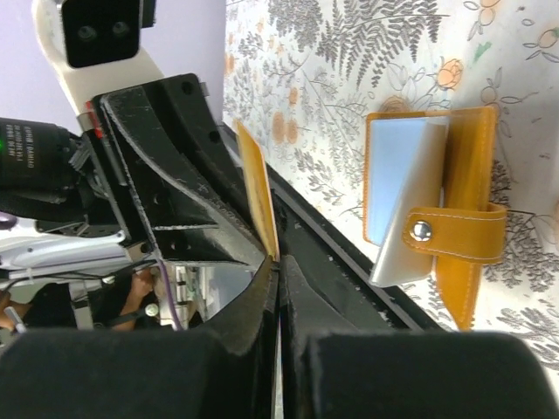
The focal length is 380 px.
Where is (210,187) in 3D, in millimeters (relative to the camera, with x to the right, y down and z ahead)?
(-36, -11, 195)

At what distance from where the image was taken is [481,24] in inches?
8.07

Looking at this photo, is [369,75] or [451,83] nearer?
[451,83]

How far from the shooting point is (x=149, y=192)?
0.21 meters

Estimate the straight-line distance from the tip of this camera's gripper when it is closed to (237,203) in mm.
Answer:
54

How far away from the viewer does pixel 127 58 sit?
0.22 metres

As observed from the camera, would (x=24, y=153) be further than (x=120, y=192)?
Yes

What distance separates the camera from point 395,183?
0.872 ft

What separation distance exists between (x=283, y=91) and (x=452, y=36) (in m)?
0.25

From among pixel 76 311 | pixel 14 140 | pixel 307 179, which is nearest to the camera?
pixel 14 140

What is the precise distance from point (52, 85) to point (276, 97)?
0.43 metres

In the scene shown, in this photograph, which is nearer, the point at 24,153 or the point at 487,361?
the point at 487,361

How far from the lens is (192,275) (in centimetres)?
116.7

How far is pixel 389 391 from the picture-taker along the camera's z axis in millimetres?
30

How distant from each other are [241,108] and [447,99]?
1.349 feet

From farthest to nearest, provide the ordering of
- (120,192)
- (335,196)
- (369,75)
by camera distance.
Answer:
(335,196), (369,75), (120,192)

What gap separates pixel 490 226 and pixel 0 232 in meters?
0.42

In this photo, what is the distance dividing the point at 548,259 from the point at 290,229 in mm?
303

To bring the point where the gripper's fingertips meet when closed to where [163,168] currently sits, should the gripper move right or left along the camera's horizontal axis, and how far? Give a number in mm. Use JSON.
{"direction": "left", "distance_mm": 60}

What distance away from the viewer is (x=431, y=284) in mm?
255

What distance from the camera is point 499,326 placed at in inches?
8.31

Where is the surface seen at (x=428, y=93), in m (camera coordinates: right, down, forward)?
(0.097, -0.075, 0.245)

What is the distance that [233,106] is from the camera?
63.5 centimetres

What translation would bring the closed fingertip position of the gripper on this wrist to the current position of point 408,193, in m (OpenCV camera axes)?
(0.065, -0.028, 0.040)

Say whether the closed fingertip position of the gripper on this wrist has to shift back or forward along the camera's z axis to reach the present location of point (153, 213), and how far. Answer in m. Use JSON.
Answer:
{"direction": "forward", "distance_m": 0.066}

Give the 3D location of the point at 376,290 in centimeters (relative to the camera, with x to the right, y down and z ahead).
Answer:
(8.2, 6.8, 31.7)

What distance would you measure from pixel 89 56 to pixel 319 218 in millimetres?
258
